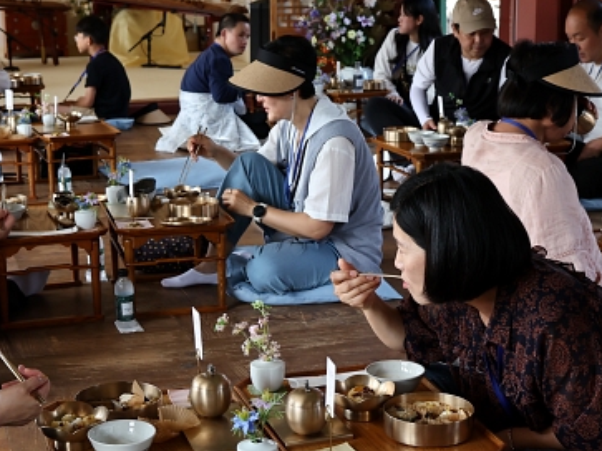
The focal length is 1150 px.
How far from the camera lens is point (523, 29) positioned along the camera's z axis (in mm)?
7588

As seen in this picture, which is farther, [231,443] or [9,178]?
[9,178]

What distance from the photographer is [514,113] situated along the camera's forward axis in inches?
139

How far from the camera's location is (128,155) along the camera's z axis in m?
8.20

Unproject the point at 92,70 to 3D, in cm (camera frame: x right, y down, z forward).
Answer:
(-147, -109, 804)

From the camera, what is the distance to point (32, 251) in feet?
18.4

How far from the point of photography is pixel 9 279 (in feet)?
15.6

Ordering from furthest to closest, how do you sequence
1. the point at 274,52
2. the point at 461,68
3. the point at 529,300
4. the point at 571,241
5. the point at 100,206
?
the point at 461,68 > the point at 100,206 > the point at 274,52 > the point at 571,241 > the point at 529,300

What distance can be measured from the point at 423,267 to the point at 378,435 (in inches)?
16.2

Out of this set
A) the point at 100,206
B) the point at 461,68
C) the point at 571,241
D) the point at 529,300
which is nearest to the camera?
the point at 529,300

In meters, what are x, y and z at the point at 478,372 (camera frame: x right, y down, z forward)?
(0.40, 0.33, 2.60)

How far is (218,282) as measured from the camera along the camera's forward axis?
4767 mm

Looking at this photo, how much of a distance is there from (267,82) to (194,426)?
1954 millimetres

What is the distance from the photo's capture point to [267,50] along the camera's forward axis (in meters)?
4.25

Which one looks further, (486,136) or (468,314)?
(486,136)

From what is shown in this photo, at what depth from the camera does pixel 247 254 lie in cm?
529

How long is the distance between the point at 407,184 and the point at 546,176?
1158 millimetres

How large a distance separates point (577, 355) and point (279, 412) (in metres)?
0.67

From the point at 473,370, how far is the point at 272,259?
7.30ft

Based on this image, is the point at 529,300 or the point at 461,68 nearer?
the point at 529,300

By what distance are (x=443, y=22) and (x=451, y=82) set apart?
2.66 m

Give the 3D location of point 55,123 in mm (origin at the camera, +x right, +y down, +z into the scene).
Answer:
(-1477, -615, 6844)

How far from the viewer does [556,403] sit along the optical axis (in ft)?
7.86
